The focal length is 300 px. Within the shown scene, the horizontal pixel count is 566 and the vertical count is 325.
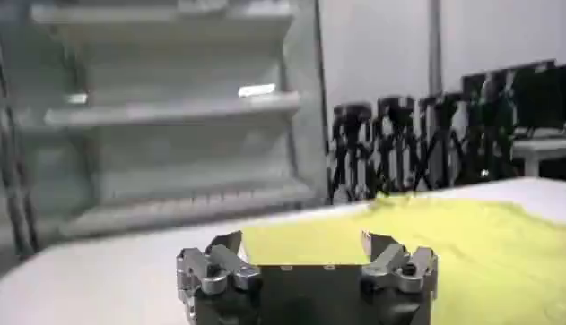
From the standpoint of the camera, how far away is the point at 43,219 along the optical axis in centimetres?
91.5

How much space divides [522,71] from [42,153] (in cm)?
231.3

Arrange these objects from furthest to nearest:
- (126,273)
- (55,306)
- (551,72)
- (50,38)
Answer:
(551,72)
(50,38)
(126,273)
(55,306)

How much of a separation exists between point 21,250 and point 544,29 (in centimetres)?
310.1

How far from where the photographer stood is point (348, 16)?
169.5 centimetres

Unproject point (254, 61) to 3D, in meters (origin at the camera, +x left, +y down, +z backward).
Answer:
(0.140, -0.496, -1.455)

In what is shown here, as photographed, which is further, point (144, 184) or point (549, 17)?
point (549, 17)

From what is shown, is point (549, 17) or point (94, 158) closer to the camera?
point (94, 158)

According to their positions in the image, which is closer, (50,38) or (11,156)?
(11,156)

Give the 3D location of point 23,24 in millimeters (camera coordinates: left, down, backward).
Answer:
(802, -427, -922)

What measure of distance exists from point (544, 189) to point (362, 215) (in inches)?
16.42

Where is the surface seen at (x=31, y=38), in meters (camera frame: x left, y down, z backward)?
(0.810, -0.402, -0.958)

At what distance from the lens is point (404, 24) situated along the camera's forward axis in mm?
1804

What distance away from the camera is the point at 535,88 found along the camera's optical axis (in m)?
1.635

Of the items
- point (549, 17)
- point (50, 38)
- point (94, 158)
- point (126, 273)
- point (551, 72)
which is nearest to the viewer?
point (126, 273)

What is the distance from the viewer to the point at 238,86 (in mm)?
1191

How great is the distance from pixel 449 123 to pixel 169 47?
4.551ft

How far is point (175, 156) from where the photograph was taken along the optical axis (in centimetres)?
139.4

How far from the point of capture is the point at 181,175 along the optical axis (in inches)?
51.97

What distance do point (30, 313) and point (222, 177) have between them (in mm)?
999

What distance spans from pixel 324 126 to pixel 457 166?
2.771 ft

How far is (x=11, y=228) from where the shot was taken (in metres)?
0.884

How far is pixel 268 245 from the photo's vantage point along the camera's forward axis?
426 millimetres
